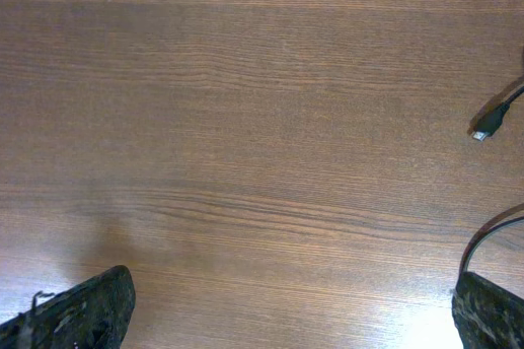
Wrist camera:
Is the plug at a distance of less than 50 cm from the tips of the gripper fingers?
Yes

